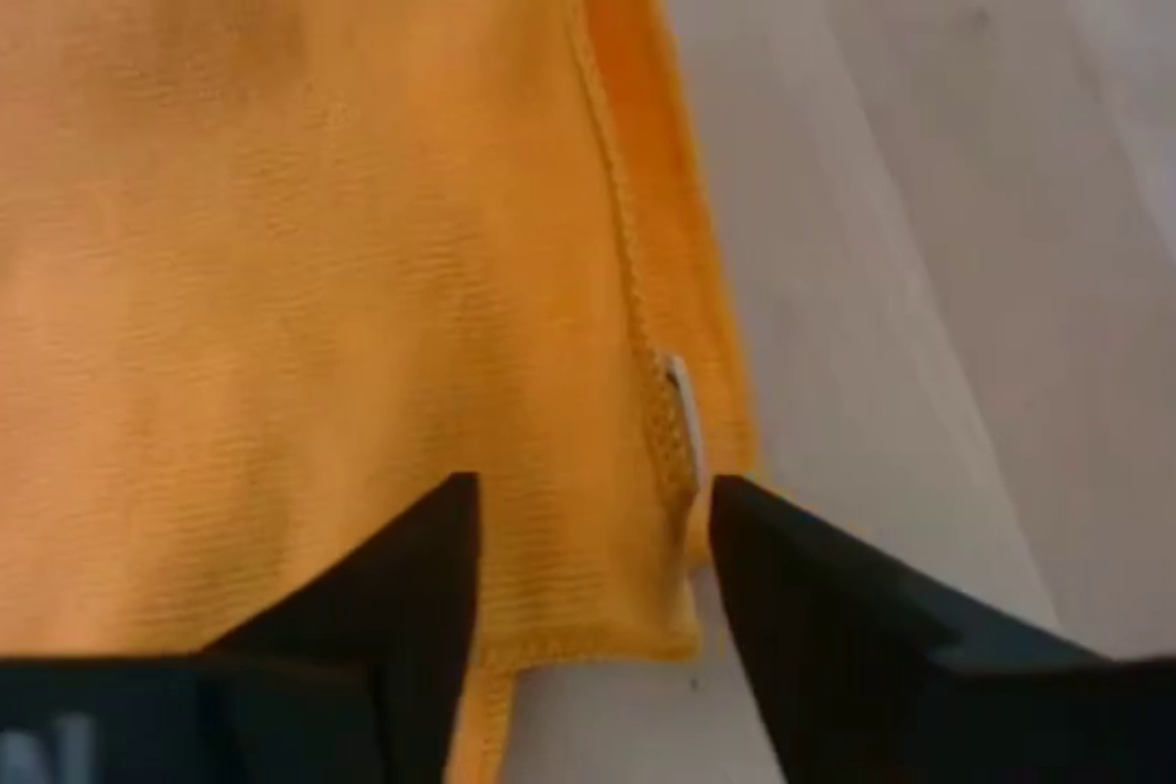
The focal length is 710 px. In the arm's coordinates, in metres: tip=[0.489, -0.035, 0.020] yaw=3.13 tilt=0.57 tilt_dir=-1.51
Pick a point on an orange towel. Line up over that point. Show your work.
Orange towel: at (279, 262)
Where the gripper would land: (604, 518)
Error right in the image ≈ -0.064 m
Error up in the image ≈ 0.050 m
Image right, in the arm's axes = (cos(yaw), sin(yaw)) = (cos(3.13), sin(3.13)) = (-1.000, 0.012)
Image up, in the arm's axes = (-sin(yaw), cos(yaw)) = (-0.012, -1.000)
Move = error right × image right + error up × image up = -0.064 × (-1.000, 0.012) + 0.050 × (-0.012, -1.000) = (0.063, -0.051) m
Target = tip + move = (0.489, -0.035) + (0.063, -0.051) = (0.552, -0.086) m
Length of the move = √(0.063² + (-0.051)²) = 0.081 m
Lined up before the move (within 0.02 m)? 0.081 ≥ 0.02, so no
